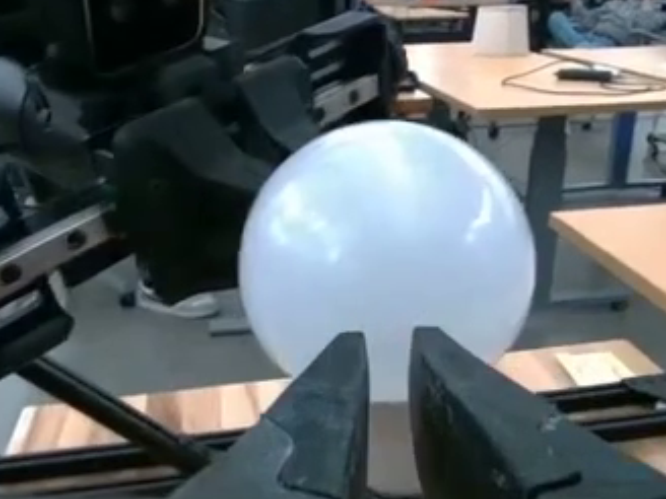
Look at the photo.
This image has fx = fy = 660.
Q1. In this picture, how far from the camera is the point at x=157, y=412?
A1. 74.0 cm, roughly.

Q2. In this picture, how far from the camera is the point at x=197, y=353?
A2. 212.1 cm, roughly.

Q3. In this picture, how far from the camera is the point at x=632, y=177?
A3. 346.9 cm, roughly.

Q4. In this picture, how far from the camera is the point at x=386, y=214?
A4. 12.7 cm, roughly.

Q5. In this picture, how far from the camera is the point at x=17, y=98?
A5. 21.3 cm, roughly.

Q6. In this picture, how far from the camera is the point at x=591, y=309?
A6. 233.9 cm, roughly.

